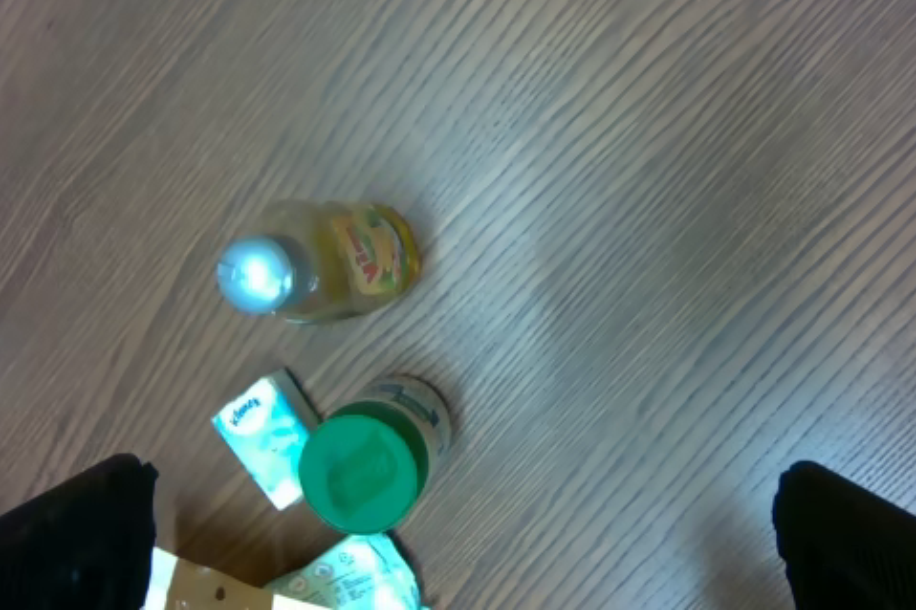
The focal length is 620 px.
The straight-line distance between the gripper tips and the jar lid seen at x=360, y=482 is 25 centimetres.
